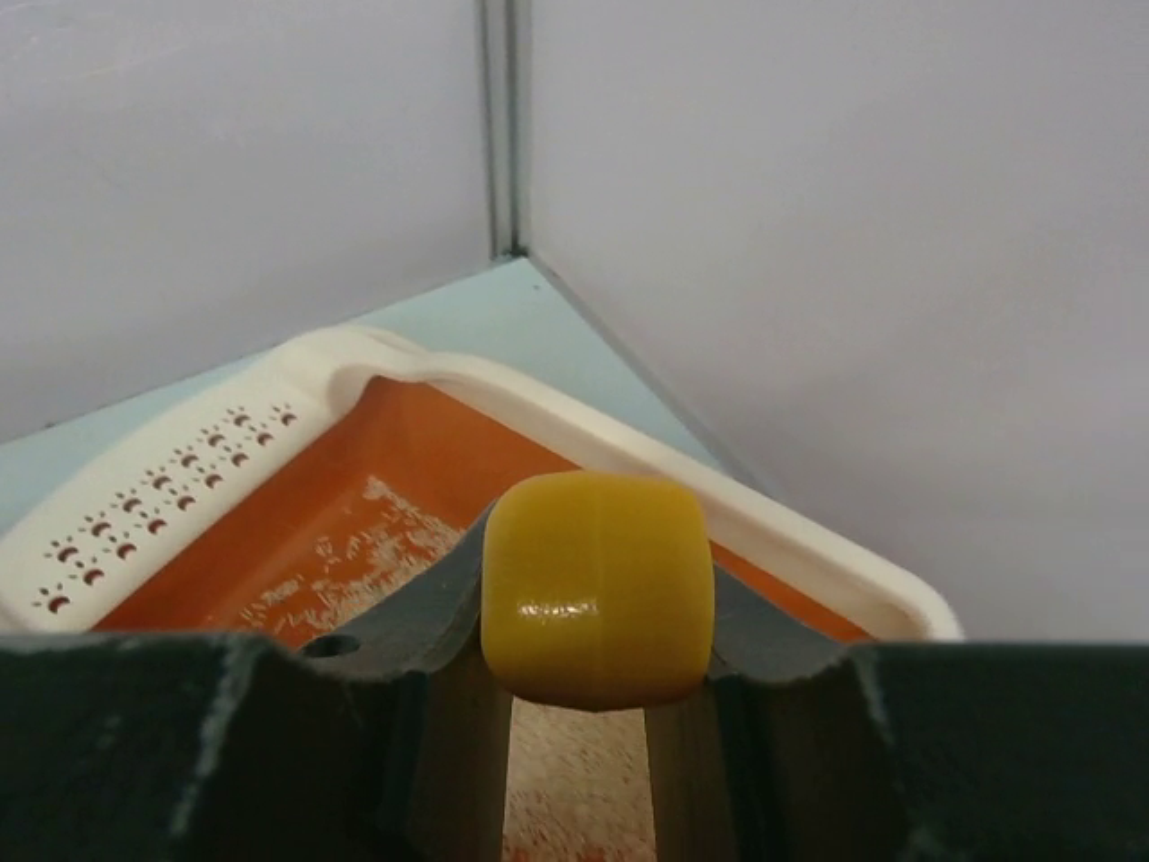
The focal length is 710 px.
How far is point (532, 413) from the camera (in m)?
0.317
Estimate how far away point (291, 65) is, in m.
0.454
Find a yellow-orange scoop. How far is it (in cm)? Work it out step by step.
Pixel: (596, 557)
Opposite edges: (597, 473), (597, 710)
Size in the image = 710 - 473 = 237 px
Real size ≈ 2.6 cm
Distance = focal length · real size / size in the image = 710 · 2.6 / 237 = 7.8 cm
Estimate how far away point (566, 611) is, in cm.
7.4
